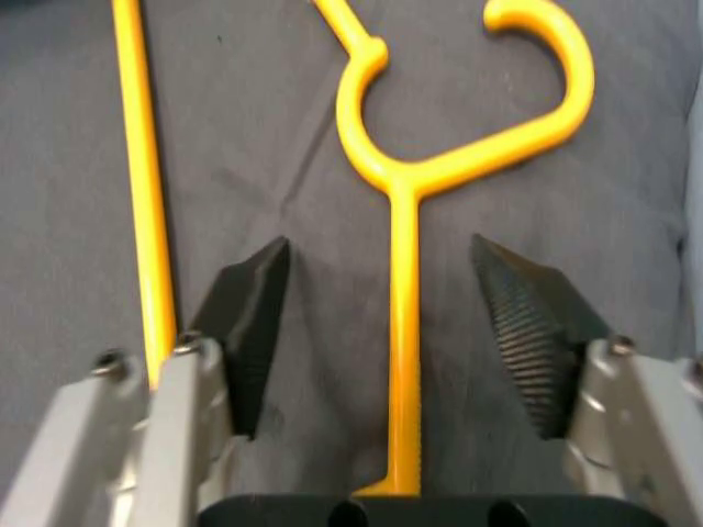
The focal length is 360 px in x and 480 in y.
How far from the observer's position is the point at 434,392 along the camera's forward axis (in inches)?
5.55

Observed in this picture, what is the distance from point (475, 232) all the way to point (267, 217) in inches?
3.51

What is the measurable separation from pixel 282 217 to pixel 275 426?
0.063 metres

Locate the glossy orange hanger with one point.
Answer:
(403, 363)

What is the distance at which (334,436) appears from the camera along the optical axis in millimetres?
138

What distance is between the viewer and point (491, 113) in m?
0.165

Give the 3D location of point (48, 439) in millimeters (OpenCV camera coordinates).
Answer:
(-53, 23, 63)

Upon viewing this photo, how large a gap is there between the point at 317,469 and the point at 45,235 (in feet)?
0.427

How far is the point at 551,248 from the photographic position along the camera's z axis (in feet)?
0.500

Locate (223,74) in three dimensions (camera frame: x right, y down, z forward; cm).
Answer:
(-5.7, -6.6, 16.2)

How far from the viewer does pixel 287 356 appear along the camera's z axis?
0.141 m

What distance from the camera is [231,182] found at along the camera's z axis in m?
0.153

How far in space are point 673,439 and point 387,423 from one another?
9.2 centimetres

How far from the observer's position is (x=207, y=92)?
6.31 inches

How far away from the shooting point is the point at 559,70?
17.1 cm
